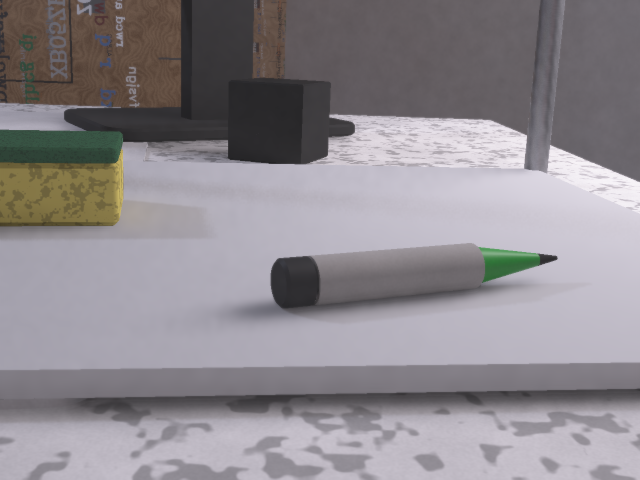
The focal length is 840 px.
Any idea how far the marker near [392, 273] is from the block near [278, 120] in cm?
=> 32.5cm.
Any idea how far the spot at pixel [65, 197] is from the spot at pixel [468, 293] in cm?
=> 16.0cm.
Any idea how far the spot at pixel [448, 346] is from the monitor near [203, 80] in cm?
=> 52.0cm.
